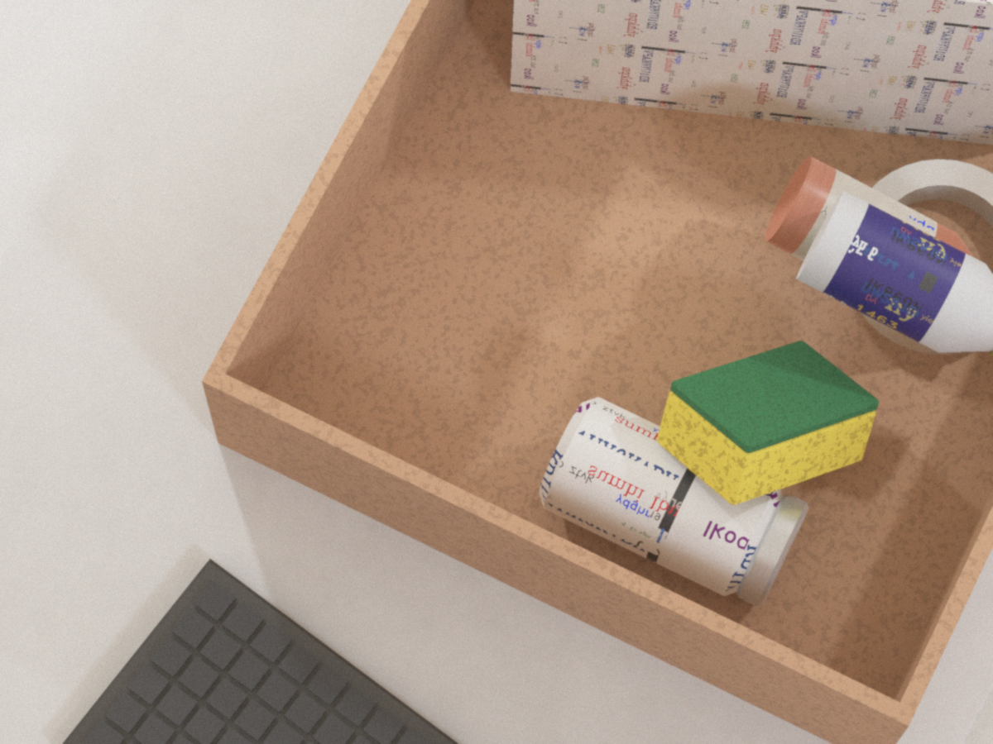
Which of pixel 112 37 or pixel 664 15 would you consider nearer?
pixel 664 15

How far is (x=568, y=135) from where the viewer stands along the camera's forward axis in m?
1.87

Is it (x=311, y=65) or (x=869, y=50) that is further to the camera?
(x=311, y=65)

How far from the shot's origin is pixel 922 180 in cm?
183.6

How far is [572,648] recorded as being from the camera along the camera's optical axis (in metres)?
1.78

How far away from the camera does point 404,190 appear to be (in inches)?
73.07

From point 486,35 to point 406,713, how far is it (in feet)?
1.30

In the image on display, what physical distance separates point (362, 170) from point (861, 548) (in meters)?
0.34

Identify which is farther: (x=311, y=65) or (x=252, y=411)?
(x=311, y=65)

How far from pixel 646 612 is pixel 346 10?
41.5cm

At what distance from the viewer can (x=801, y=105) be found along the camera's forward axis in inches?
72.55

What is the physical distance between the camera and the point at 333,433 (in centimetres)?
169.4

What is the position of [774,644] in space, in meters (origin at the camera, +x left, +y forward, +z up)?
(-0.140, 1.665, -0.137)

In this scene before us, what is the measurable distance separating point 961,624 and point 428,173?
38.8 centimetres

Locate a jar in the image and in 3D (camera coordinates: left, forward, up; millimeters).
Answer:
[665,505], at (-89, 1739, -70)

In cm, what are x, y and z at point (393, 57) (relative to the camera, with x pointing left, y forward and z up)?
(5.5, 175.3, 16.7)

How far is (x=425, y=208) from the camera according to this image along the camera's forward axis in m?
1.85

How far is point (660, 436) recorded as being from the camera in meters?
1.75
